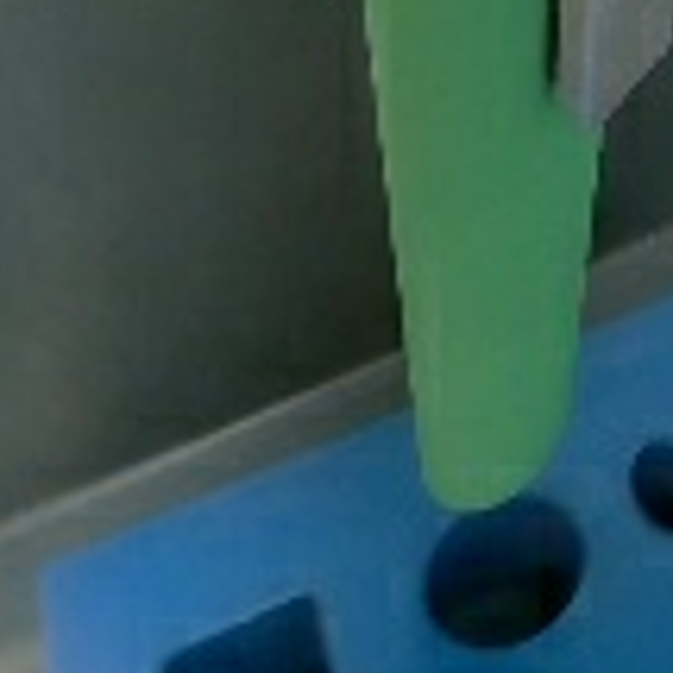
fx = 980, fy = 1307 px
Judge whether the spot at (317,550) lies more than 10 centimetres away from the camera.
Yes.

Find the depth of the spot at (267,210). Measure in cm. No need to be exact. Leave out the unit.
32

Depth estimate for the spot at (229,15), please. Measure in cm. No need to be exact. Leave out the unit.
29

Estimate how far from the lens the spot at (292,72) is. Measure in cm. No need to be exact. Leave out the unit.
30

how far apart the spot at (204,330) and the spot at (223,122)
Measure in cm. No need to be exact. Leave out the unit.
6

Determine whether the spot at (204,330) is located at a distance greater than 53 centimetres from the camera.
No.

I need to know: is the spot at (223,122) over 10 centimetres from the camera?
Yes.

